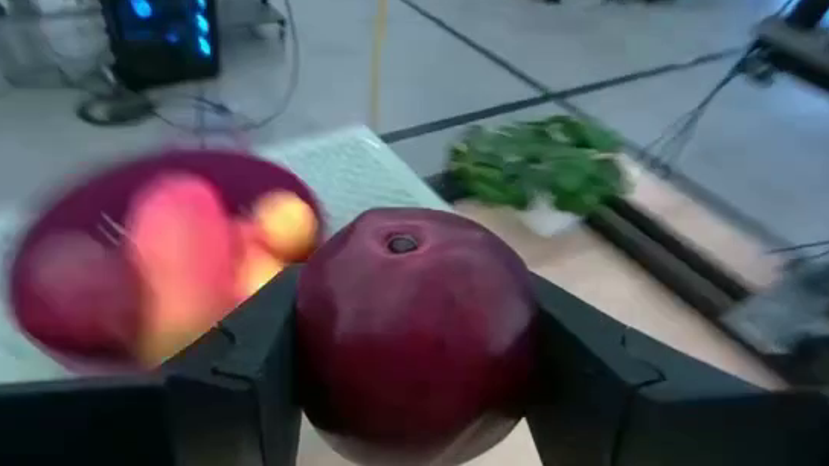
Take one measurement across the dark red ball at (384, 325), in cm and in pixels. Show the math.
True size ≈ 3.8 cm
Endpoints: (297, 325), (532, 325)
Size in pixels = 532 − 297 = 235 px
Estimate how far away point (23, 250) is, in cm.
23.3
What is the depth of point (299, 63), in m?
2.675
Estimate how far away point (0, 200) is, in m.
1.710
